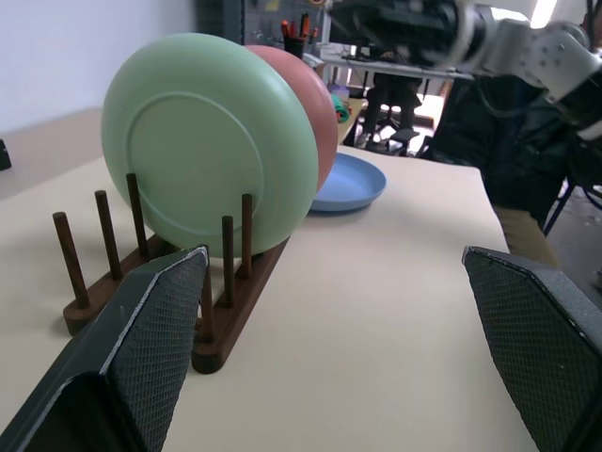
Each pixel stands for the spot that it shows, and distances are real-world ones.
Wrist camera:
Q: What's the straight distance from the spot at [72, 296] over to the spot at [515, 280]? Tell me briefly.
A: Best guess: 32.2cm.
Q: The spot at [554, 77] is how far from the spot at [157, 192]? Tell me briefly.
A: They're about 39.0cm apart.
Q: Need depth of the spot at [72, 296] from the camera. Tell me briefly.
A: Around 30.0cm.
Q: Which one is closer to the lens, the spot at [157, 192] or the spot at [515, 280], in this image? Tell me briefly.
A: Closer: the spot at [515, 280]
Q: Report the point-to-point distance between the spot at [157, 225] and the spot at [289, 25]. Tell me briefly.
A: About 100.7cm, straight-line.
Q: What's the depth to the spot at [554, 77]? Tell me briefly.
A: Estimated at 36.2cm.
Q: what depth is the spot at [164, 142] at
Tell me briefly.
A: Depth: 27.9cm.
